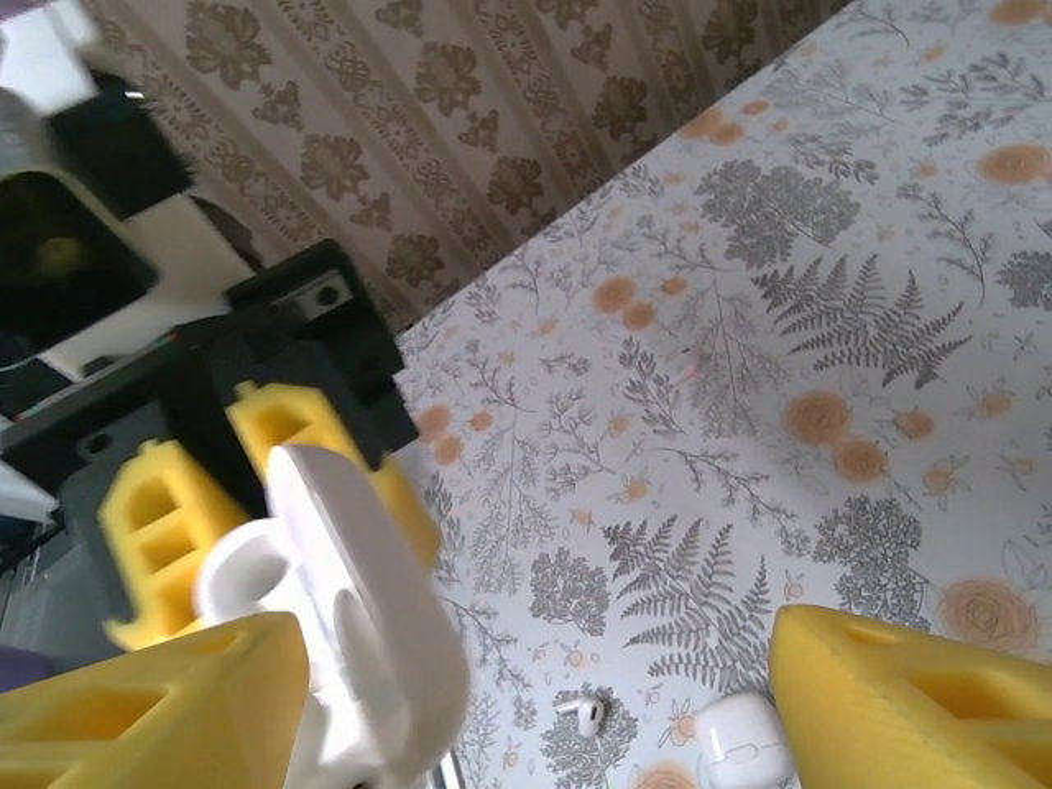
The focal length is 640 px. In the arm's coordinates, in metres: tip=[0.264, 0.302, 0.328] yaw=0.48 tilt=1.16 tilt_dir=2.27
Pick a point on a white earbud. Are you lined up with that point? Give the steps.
White earbud: pixel (589, 710)
Going straight down, the gripper lands: below the image
Offset right in the image ≈ -0.114 m
Offset up in the image ≈ 0.057 m
Image right, in the arm's axes = (cos(yaw), sin(yaw)) = (cos(0.48), sin(0.48)) = (0.887, 0.462)
Image up, in the arm's axes = (-sin(yaw), cos(yaw)) = (-0.462, 0.887)
Move = offset right × image right + offset up × image up = -0.114 × (0.887, 0.462) + 0.057 × (-0.462, 0.887) = (-0.127, -0.002) m
Goal = tip + move = (0.264, 0.302) + (-0.127, -0.002) = (0.137, 0.300) m
Distance to move = √((-0.127)² + (-0.002)²) = 0.127 m
Lined up (within 0.02 m)? 0.127 ≥ 0.02, so no
